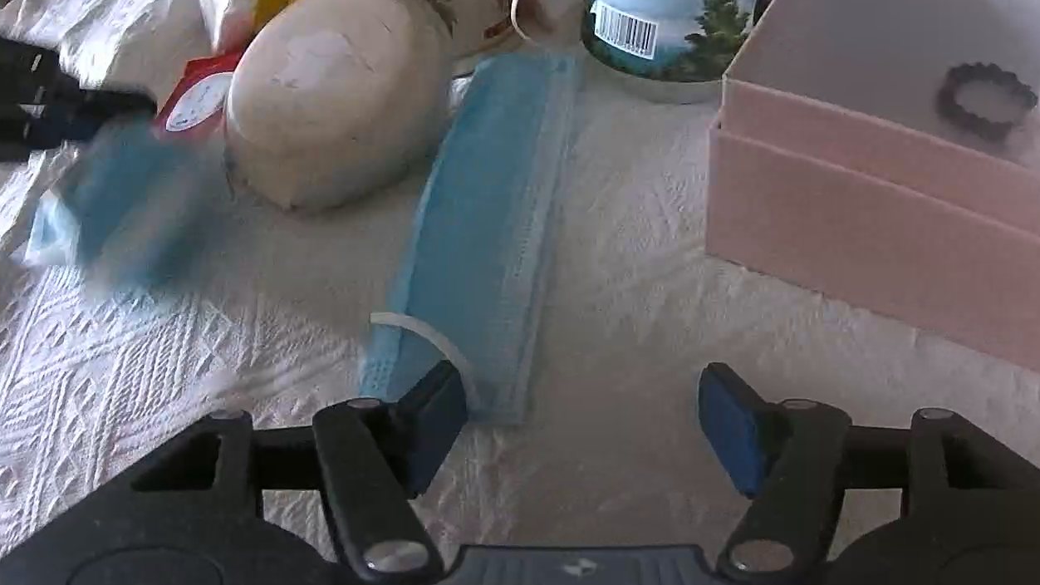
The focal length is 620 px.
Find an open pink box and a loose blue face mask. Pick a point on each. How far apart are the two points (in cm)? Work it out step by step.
Open pink box: pixel (979, 158), depth ≈ 12.7 cm
Loose blue face mask: pixel (488, 206), depth ≈ 20.6 cm
Difference across the image ≈ 12.7 cm
Depth difference = 20.6 − 12.7 = 7.9 cm
Distance = √(difference across the image² + depth difference²) = √(12.7² + 7.9²) = 15.0 cm
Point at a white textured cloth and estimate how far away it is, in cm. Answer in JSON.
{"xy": [654, 248], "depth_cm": 20.1}
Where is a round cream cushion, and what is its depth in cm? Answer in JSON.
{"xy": [330, 98], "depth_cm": 21.3}
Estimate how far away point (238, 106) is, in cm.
22.0
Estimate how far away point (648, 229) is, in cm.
20.7
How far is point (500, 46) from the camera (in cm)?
28.9
